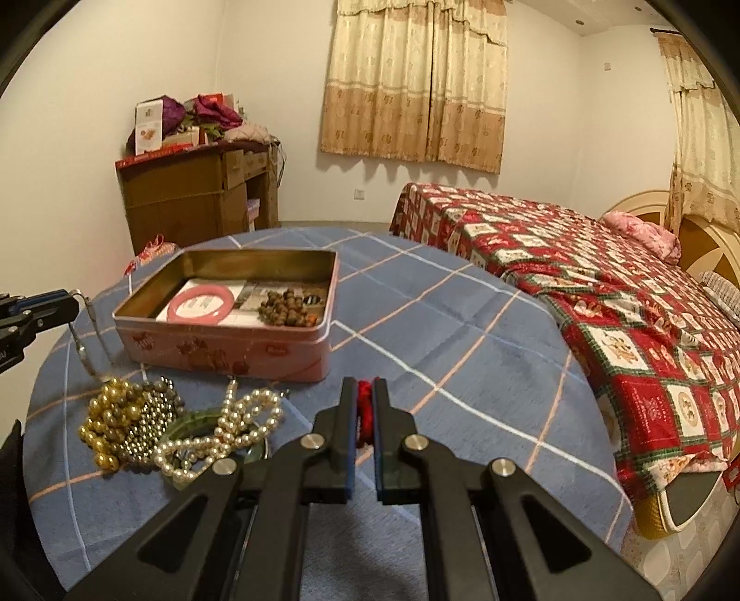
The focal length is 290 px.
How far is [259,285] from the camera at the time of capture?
323 mm

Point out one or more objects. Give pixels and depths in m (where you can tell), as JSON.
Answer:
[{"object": "pink tin box", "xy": [222, 352], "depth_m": 0.193}, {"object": "pink bangle", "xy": [201, 303]}, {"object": "round table", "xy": [463, 361], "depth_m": 0.232}, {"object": "red patterned quilt", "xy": [601, 278], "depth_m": 0.396}]

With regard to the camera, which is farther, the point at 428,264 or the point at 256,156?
the point at 256,156

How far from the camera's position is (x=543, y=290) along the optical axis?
391 mm

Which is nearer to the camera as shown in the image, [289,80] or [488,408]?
[488,408]

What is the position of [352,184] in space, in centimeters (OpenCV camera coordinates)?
(-7.3, -108.0, 217.5)

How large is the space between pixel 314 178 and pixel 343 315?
217.6cm

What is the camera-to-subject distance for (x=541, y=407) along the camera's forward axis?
0.591 feet

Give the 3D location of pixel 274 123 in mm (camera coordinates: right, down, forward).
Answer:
(-692, -1525, 1806)

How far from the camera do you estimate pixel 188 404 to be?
0.575 feet

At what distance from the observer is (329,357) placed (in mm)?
212

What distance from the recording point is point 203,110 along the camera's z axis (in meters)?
1.070

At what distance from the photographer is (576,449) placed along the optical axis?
14.1 cm

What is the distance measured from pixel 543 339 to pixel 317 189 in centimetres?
227.3

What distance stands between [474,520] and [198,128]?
1.650 m

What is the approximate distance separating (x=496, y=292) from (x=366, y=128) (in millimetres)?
2089

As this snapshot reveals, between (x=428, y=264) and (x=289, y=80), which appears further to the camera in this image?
(x=289, y=80)

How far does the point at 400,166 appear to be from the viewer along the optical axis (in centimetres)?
209.5
